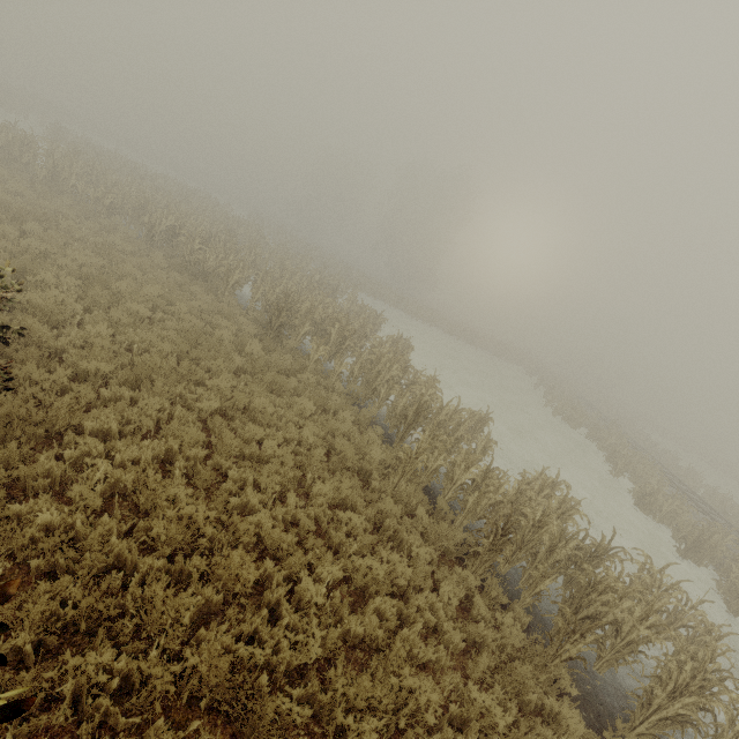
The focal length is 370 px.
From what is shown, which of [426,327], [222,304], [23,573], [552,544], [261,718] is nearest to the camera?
[261,718]

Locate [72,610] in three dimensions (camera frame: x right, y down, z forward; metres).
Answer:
(-2.92, 2.36, 3.62)

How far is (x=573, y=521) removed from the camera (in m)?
8.90

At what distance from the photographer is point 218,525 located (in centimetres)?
554

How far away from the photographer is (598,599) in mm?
6793

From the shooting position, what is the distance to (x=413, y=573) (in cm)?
658

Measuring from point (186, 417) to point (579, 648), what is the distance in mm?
7881

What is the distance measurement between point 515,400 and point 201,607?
89.5 feet

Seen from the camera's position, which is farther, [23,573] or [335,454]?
[335,454]

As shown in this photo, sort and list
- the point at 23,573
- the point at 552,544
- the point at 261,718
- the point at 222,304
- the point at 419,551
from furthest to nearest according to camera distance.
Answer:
the point at 222,304 > the point at 552,544 > the point at 419,551 > the point at 23,573 > the point at 261,718

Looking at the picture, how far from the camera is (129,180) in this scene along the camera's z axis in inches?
904

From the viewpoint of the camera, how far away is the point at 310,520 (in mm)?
6441

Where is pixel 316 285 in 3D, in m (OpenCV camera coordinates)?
(-2.89, -4.61, 20.33)

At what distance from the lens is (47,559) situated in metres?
4.23

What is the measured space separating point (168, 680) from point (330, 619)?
220 cm

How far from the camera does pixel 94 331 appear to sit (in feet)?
26.9

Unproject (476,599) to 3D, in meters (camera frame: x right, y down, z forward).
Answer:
(1.91, 4.13, 6.62)

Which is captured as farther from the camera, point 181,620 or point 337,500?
point 337,500

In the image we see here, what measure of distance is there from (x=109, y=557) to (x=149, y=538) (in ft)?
1.84

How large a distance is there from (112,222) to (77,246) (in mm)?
5453

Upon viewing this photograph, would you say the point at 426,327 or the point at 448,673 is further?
the point at 426,327
